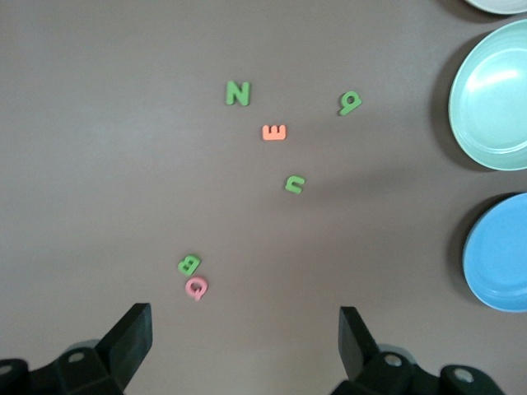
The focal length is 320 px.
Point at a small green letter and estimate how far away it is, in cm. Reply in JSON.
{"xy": [239, 94], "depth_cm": 44.0}
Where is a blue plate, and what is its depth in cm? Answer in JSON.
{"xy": [495, 255], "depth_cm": 50.7}
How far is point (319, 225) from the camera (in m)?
0.494
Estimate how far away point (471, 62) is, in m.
0.429
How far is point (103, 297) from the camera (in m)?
0.511
